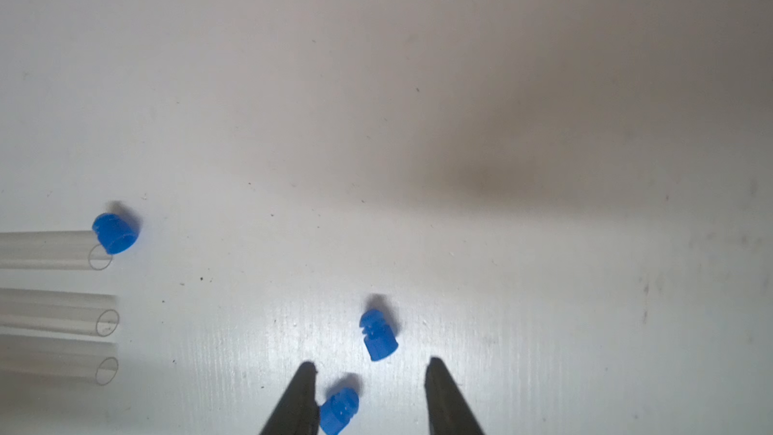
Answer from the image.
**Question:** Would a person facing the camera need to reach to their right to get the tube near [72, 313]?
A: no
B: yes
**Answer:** B

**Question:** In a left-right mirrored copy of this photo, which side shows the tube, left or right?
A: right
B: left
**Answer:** A

